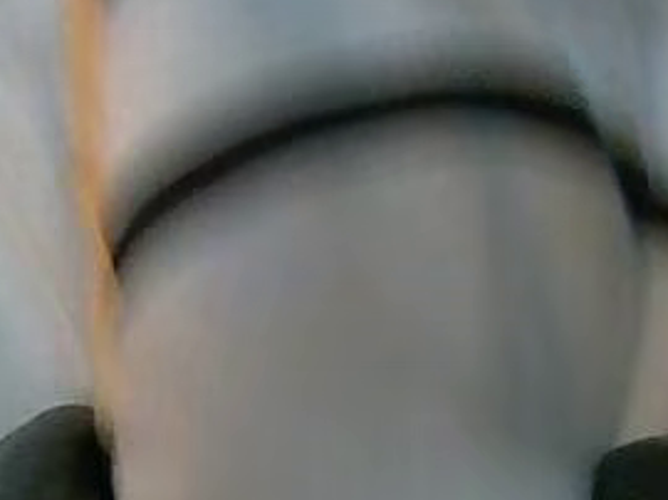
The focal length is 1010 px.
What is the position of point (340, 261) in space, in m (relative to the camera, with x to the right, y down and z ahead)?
(0.001, 0.001, 0.082)

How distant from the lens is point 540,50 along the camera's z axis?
0.302ft

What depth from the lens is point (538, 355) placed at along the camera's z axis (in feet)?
0.29

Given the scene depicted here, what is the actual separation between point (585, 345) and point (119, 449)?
4.2cm

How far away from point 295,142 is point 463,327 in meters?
0.02

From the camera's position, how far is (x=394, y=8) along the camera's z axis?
8.8 centimetres

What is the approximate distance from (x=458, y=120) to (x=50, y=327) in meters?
0.04

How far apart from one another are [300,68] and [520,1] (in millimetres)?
21

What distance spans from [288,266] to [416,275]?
0.035 feet

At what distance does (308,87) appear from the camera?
85 mm

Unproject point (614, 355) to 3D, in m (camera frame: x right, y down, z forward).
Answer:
(0.026, 0.010, 0.094)

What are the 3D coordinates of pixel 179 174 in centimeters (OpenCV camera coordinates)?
(-1.3, -0.6, 8.5)

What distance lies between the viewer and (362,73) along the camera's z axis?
0.09m

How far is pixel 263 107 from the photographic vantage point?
8.4 cm

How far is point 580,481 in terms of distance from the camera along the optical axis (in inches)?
3.51

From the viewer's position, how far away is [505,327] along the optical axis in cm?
8.7

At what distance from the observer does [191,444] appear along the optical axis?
79 mm

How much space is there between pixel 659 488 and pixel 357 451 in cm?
2.6
